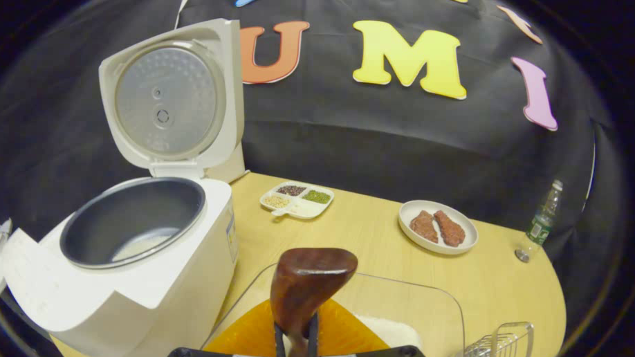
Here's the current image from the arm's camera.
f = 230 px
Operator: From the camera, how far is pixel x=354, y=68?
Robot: 61.6 cm
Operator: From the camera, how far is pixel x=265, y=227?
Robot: 44.9 cm
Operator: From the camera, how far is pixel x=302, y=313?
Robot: 8.1 cm
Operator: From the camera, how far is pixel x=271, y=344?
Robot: 6.9 cm
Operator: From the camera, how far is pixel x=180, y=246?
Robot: 15.1 cm
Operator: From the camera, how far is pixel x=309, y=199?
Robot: 57.6 cm
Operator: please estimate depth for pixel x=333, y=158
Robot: 72.6 cm
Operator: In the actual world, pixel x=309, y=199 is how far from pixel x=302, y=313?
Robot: 49.5 cm
